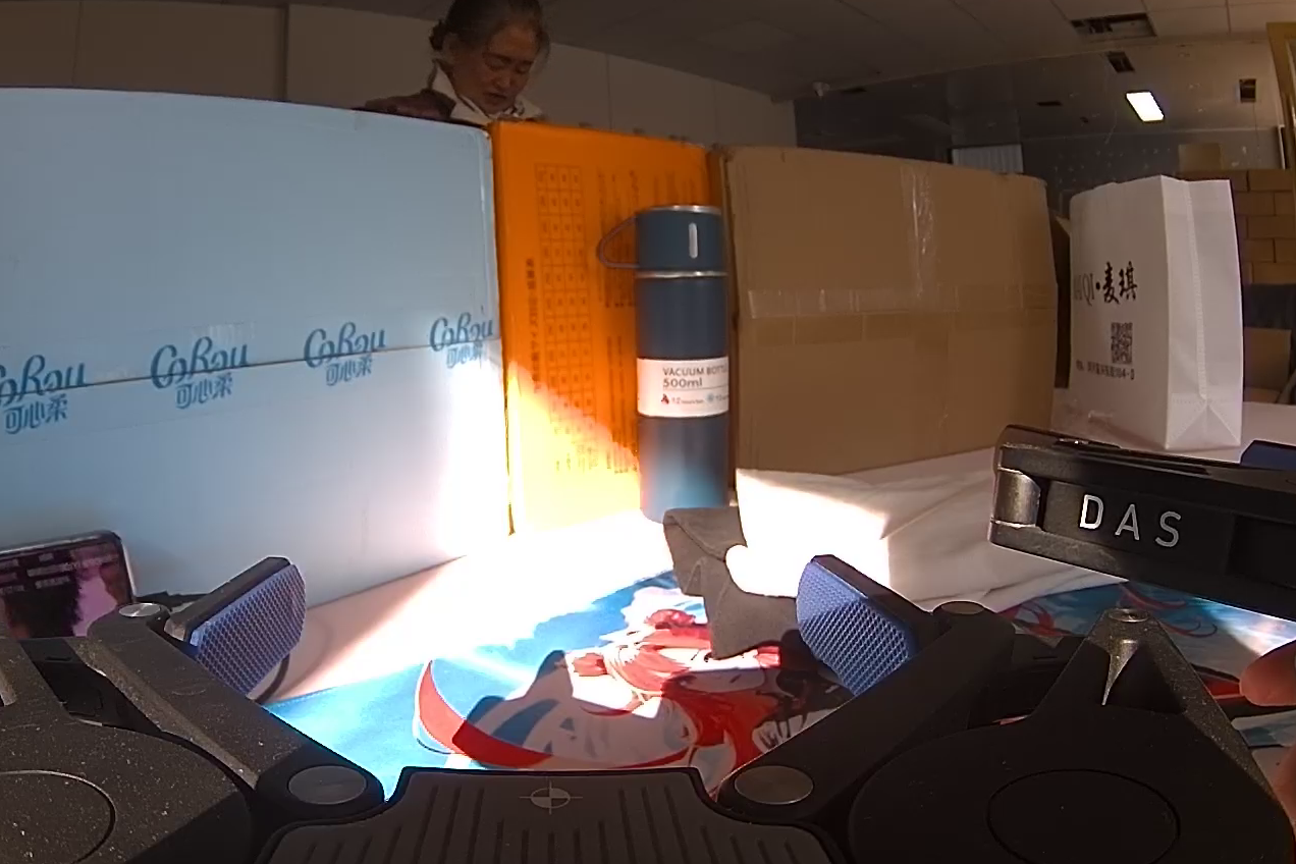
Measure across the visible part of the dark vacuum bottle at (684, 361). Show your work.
Actual span ≈ 6.2 cm
Endpoints: (637, 363), (729, 361)
Span in the image = √((729 − 637)² + (363 − 361)²) = 92 px
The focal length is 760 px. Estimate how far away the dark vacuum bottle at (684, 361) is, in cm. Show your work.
Depth = focal length × actual span ÷ span in the image = 760 × 6.2 ÷ 92 = 51.2 cm
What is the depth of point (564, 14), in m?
4.065
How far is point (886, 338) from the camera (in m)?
0.608
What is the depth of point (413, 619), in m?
0.369
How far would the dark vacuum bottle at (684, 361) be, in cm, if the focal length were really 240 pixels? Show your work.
Depth = focal length × actual span ÷ span in the image = 240 × 6.2 ÷ 92 = 16.2 cm
